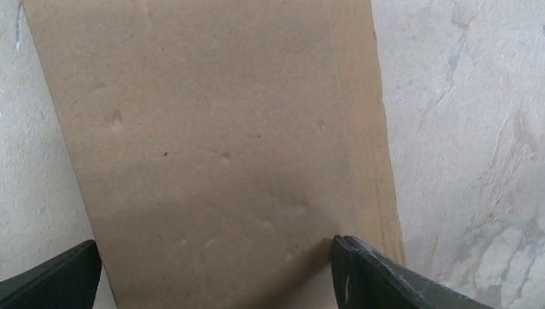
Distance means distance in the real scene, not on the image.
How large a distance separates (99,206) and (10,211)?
65 millimetres

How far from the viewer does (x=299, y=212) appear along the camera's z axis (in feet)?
0.47

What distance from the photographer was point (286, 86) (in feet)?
0.45

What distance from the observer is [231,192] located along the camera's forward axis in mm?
133

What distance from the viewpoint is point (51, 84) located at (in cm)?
11.0

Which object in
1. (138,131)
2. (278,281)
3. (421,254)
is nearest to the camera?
(138,131)

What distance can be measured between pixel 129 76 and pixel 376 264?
87 millimetres

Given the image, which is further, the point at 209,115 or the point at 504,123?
the point at 504,123

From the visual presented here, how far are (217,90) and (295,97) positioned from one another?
2.7 cm

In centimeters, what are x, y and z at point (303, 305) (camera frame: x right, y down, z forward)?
(1.1, 5.5, 15.0)

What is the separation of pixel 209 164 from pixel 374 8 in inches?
4.93

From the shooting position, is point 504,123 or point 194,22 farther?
point 504,123

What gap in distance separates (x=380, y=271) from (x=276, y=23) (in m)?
0.08

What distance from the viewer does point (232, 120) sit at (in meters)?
0.13

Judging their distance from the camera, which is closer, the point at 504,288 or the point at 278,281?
the point at 278,281

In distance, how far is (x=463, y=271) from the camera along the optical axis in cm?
25.3

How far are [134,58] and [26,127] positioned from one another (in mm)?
69

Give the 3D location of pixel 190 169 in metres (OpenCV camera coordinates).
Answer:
(-0.026, 0.005, 0.127)

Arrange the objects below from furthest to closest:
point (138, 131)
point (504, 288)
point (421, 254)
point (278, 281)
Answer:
point (504, 288), point (421, 254), point (278, 281), point (138, 131)

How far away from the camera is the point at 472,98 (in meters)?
0.23

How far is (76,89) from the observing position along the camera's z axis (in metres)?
0.11

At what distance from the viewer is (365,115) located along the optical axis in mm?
210

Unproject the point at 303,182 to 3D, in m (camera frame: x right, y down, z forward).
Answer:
(0.010, 0.010, 0.143)
